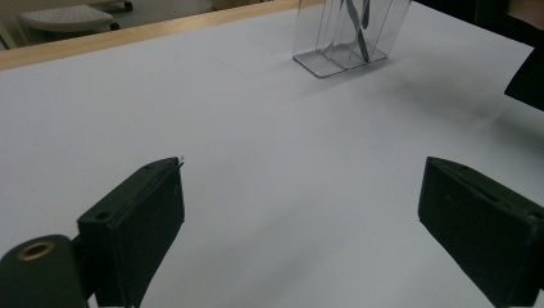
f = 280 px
How far does the spot at pixel column 477, row 239 lie from the point of view of this shot? (Unit: inches) approximately 2.8 in
Tell me how far into the scene the spot at pixel column 249, row 51 sits, measured from the camera. (Unit: inches) approximately 14.0 in
Between the spot at pixel column 71, row 103 and the spot at pixel column 525, row 209, what's the distance? (Unit: inches) approximately 12.8 in
Assess if the spot at pixel column 331, row 73 is at a larger distance from the camera than the spot at pixel column 277, row 23. (Y/N) N
Is the spot at pixel column 525, row 209 nearer the camera than the spot at pixel column 429, row 23, or is it the reverse? the spot at pixel column 525, row 209
What's the depth to the spot at pixel column 71, row 103? (Unit: inches) approximately 10.3 in
